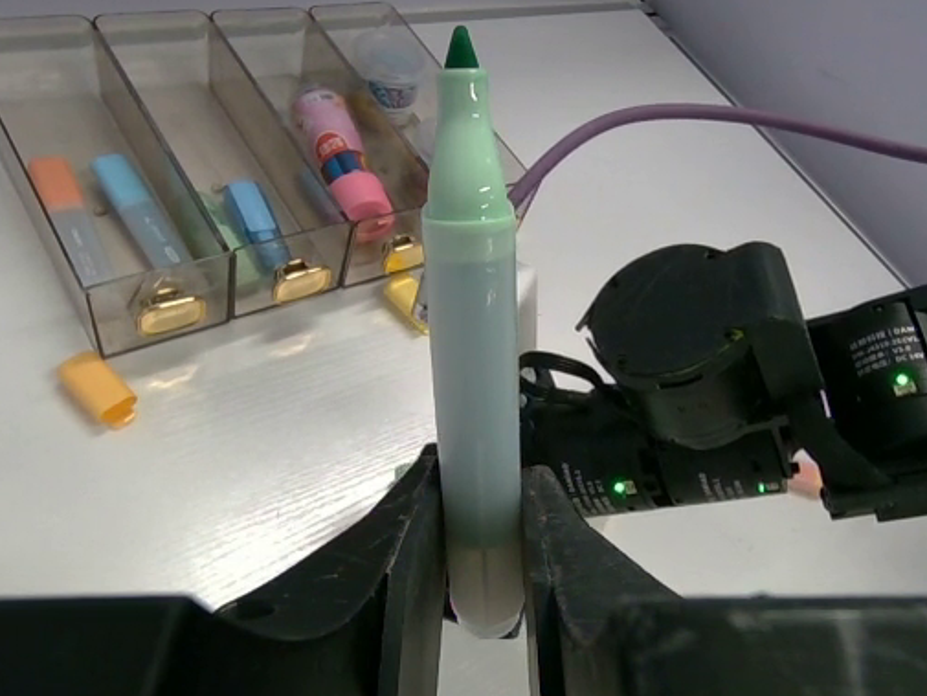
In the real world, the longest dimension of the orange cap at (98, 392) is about 45 millimeters.
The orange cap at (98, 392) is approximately 29 millimeters in width.
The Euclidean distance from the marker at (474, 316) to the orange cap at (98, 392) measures 352 millimeters.
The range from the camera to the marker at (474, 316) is 105 millimeters.
